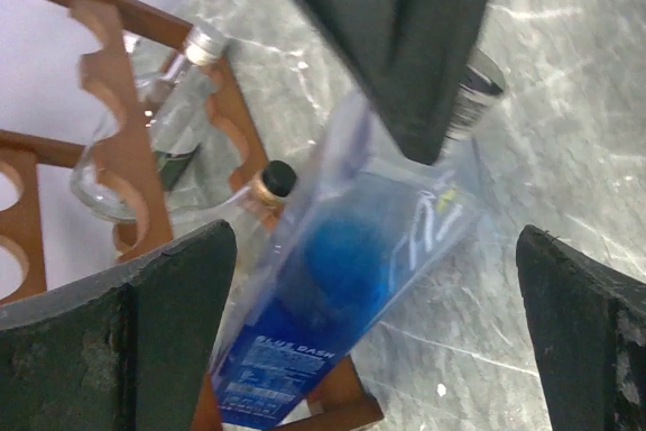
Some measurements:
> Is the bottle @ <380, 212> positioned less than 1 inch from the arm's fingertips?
No.
